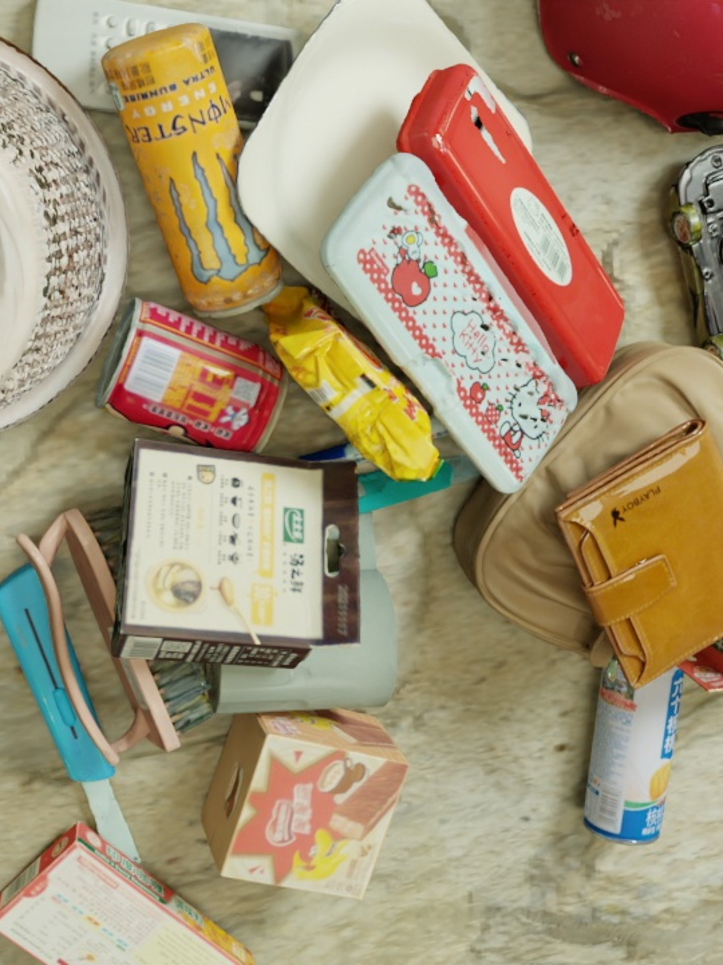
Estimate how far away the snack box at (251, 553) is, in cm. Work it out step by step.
Edge pixels: (121, 553), (359, 553)
Physical size ~ 13.0 cm
Apparent size = 359 - 121 = 238 px
Focal length ~ 1230 px
Distance from the camera = focal length * physical size / apparent size = 1230 * 13.0 / 238 = 67.2 cm
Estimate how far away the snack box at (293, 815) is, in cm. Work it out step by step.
Edge pixels: (204, 800), (398, 800)
Physical size ~ 12.0 cm
Apparent size = 398 - 204 = 194 px
Distance from the camera = focal length * physical size / apparent size = 1230 * 12.0 / 194 = 76.1 cm
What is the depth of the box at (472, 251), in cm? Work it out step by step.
Edge pixels: (407, 111), (599, 382)
Physical size ~ 18.4 cm
Apparent size = sqrt((599 - 407)**2 + (382 - 111)**2) = 332 px
Distance from the camera = focal length * physical size / apparent size = 1230 * 18.4 / 332 = 68.2 cm
